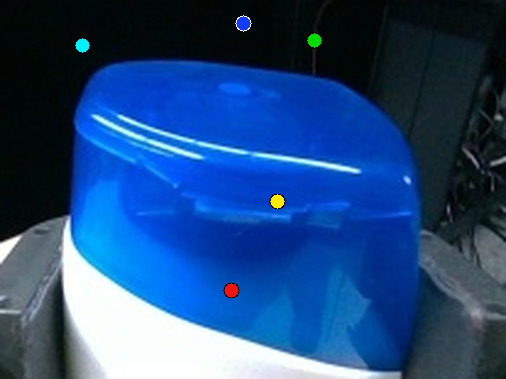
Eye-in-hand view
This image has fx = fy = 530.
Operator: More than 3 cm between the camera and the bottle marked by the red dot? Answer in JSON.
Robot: {"result": true}
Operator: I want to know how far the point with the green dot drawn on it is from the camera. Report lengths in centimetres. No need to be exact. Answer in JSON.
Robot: {"result_cm": 138}
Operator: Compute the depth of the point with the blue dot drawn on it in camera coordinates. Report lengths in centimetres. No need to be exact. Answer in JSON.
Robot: {"result_cm": 117}
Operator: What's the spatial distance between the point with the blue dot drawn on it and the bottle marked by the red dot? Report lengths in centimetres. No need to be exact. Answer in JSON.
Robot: {"result_cm": 116}
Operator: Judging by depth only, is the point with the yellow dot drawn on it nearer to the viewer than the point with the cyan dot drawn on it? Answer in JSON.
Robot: {"result": true}
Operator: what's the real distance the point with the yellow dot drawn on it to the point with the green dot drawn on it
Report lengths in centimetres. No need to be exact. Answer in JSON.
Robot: {"result_cm": 138}
